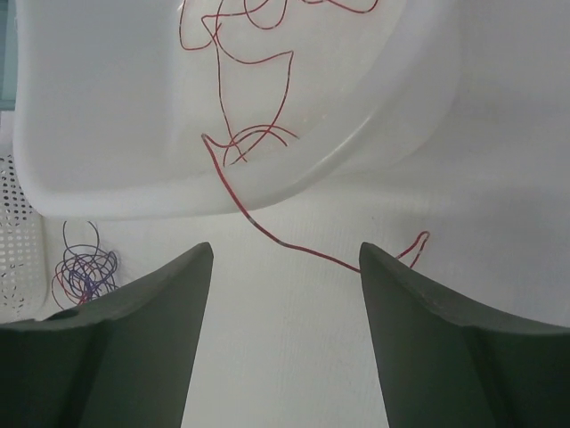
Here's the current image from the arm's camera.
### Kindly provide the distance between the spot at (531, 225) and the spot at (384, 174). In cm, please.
9.7 cm

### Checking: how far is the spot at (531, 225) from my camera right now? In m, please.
0.206 m

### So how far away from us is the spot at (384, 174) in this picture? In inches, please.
10.2 in

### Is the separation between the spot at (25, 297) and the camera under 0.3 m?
No

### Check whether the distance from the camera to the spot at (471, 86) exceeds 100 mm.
Yes

